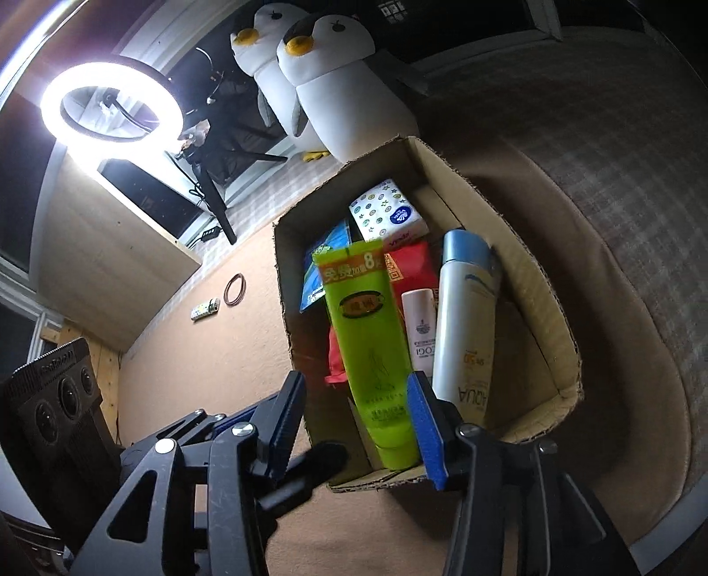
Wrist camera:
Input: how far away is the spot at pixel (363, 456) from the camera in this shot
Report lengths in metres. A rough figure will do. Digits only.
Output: 0.20
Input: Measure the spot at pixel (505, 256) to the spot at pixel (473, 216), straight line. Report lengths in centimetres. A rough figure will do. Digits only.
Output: 4
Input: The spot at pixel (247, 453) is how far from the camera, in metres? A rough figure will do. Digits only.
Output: 0.07
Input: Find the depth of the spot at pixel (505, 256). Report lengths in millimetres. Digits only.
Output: 169
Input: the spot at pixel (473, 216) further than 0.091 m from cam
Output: Yes
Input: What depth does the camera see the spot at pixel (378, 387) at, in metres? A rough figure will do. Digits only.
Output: 0.17
